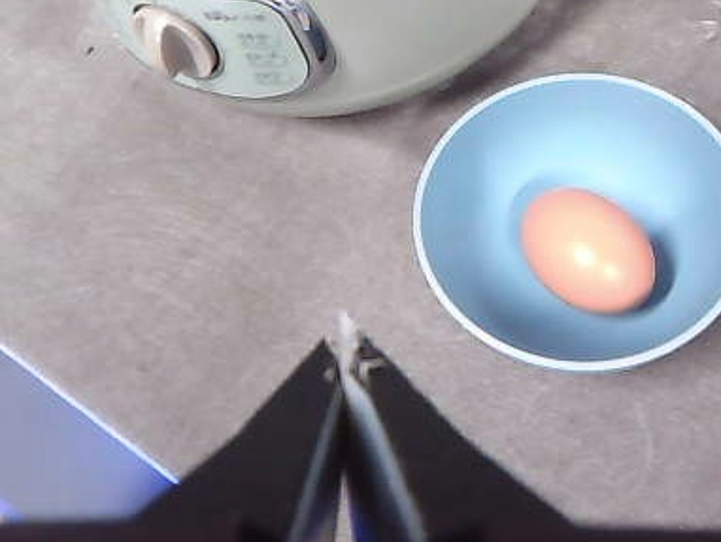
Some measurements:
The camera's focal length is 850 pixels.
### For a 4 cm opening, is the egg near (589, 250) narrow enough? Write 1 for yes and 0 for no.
0

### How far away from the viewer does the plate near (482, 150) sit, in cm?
35.2 cm

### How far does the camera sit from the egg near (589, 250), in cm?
32.4 cm

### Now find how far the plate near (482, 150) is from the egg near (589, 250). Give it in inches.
2.4 in

